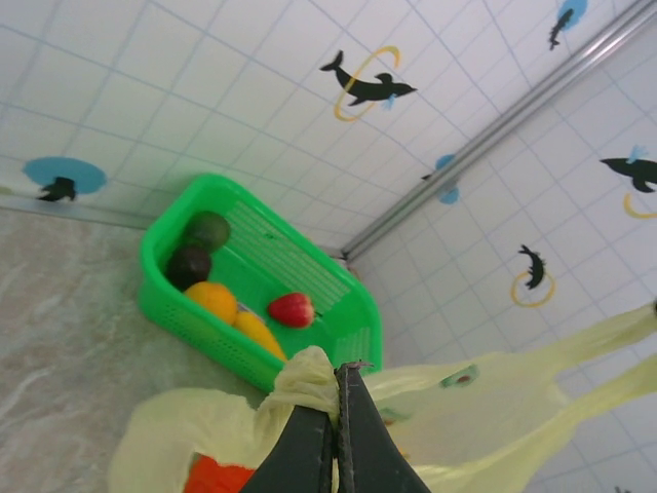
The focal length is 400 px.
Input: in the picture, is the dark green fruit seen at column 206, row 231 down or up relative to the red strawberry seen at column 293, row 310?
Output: up
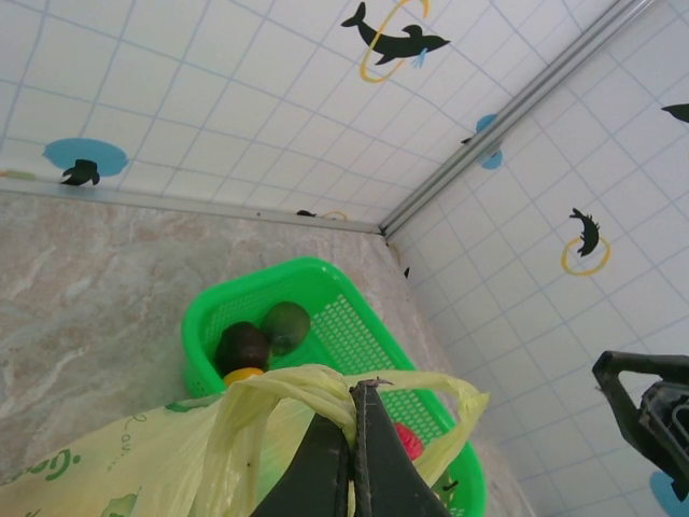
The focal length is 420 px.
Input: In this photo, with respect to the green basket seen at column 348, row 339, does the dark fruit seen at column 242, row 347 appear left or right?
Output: left
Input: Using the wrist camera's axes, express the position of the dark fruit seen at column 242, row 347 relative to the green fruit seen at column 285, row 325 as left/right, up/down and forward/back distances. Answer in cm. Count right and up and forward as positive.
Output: -4, -1, -6
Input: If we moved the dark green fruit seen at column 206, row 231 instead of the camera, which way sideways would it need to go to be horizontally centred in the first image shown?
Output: right
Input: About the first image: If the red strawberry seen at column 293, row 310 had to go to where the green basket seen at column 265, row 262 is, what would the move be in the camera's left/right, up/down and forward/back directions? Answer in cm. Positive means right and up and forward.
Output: -5, 7, 5
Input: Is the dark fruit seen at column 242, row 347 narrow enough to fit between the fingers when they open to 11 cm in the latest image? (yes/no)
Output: yes
